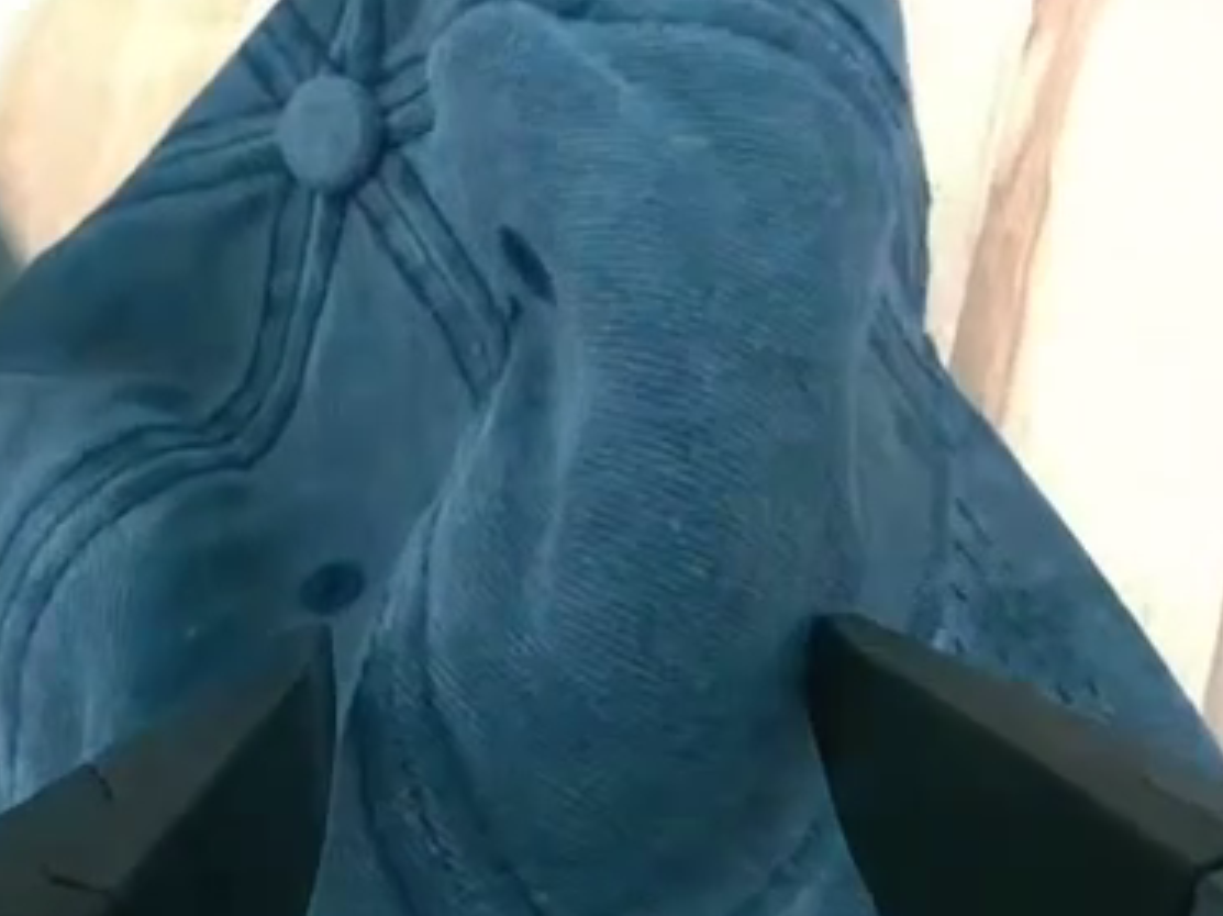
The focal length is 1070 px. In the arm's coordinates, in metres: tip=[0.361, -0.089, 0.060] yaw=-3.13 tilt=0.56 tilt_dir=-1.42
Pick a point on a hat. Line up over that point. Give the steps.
Hat: pixel (522, 149)
Where the gripper would land: (558, 655)
Gap right in the picture: about -0.002 m
Gap up in the picture: about 0.051 m
Picture right, in the arm's axes = (cos(yaw), sin(yaw)) = (cos(-3.13), sin(-3.13)) = (-1.000, -0.012)
Picture up, in the arm's axes = (-sin(yaw), cos(yaw)) = (0.012, -1.000)
Move = gap right * picture right + gap up * picture up = -0.002 * (-1.000, -0.012) + 0.051 * (0.012, -1.000) = (0.003, -0.051) m
New position = tip + move = (0.361, -0.089) + (0.003, -0.051) = (0.364, -0.140) m
Length of the move = sqrt(0.003^2 + (-0.051)^2) = 0.051 m
Lined up before moving (within 0.02 m)? 0.051 >= 0.02, so no
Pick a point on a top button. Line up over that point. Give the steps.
Top button: pixel (331, 133)
Where the gripper would land: (558, 655)
Gap right in the picture: about -0.033 m
Gap up in the picture: about 0.079 m
Picture right, in the arm's axes = (cos(yaw), sin(yaw)) = (cos(-3.13), sin(-3.13)) = (-1.000, -0.012)
Picture up, in the arm's axes = (-sin(yaw), cos(yaw)) = (0.012, -1.000)
Move = gap right * picture right + gap up * picture up = -0.033 * (-1.000, -0.012) + 0.079 * (0.012, -1.000) = (0.034, -0.079) m
New position = tip + move = (0.361, -0.089) + (0.034, -0.079) = (0.395, -0.168) m
Length of the move = sqrt(0.034^2 + (-0.079)^2) = 0.086 m
Lined up before moving (within 0.02 m)? 0.086 >= 0.02, so no
